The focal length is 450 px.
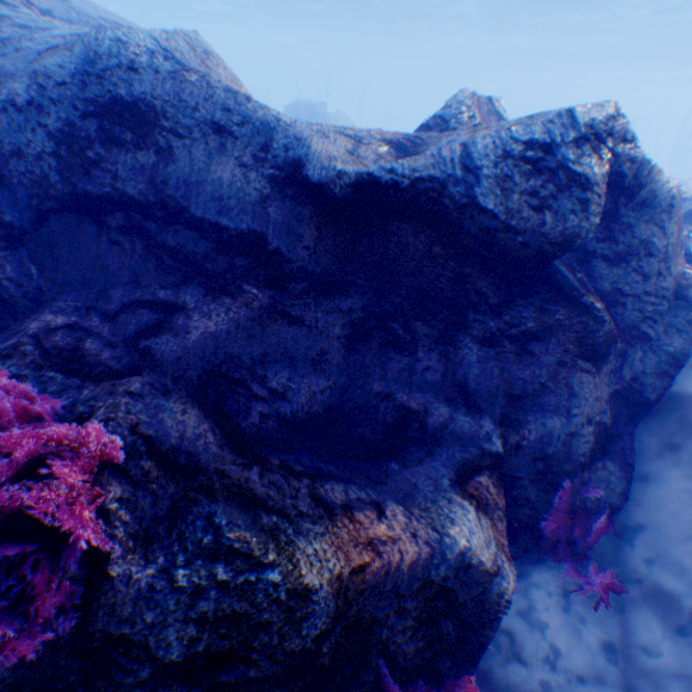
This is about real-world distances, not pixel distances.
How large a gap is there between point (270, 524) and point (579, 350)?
9.28 ft

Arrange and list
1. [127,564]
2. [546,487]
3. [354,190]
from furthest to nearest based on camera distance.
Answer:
[546,487], [354,190], [127,564]

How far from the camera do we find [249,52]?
63.6 metres

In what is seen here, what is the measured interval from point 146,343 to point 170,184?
134 cm

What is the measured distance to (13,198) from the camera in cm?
353

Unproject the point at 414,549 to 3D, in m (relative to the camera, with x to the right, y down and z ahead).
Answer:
(0.38, 1.14, 2.61)

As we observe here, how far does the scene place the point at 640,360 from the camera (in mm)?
4354

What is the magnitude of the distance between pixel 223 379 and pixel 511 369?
93.4 inches

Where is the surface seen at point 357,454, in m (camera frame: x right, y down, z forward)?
(0.09, 0.93, 3.95)

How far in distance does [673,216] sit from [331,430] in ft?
12.6

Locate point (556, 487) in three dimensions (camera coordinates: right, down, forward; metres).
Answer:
(1.73, 1.16, 3.84)

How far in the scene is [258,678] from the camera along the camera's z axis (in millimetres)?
2248

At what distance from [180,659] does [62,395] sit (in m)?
1.71

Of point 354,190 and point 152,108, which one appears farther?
point 152,108

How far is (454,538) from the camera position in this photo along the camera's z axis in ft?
9.06

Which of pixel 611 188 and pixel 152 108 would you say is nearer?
pixel 152 108

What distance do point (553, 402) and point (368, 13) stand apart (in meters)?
43.3

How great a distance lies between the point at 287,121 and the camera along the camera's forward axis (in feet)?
12.3

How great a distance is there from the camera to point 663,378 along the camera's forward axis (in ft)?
14.3

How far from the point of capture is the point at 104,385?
2.98 m

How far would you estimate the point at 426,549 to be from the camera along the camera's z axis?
2633mm

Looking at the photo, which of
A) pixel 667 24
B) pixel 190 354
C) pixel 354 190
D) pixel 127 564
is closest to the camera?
pixel 127 564
